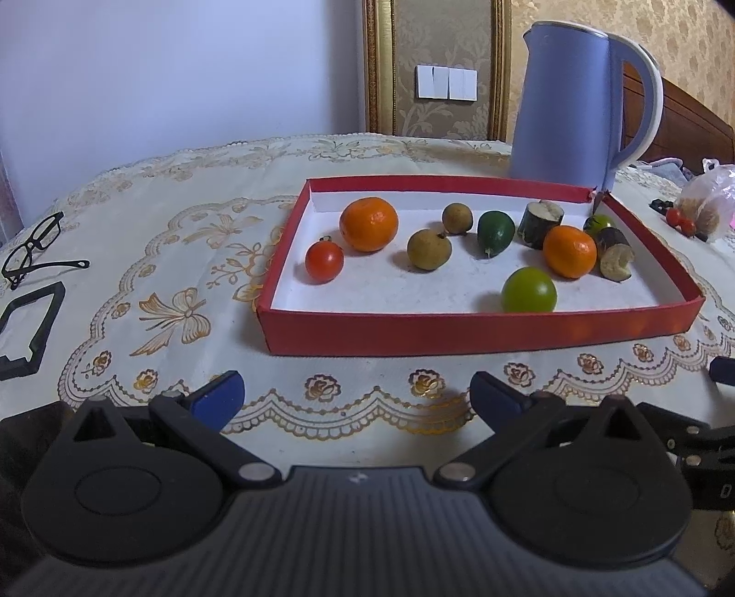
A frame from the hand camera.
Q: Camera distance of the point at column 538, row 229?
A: The camera is 25.3 cm from the point at column 538, row 229.
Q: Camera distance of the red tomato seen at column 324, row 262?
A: The camera is 22.3 cm from the red tomato seen at column 324, row 262.
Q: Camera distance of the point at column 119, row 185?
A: The camera is 46.8 cm from the point at column 119, row 185.
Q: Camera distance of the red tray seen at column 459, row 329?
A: The camera is 16.3 cm from the red tray seen at column 459, row 329.
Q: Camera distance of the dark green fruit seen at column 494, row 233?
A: The camera is 24.3 cm from the dark green fruit seen at column 494, row 233.
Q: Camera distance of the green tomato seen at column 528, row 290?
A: The camera is 17.8 cm from the green tomato seen at column 528, row 290.
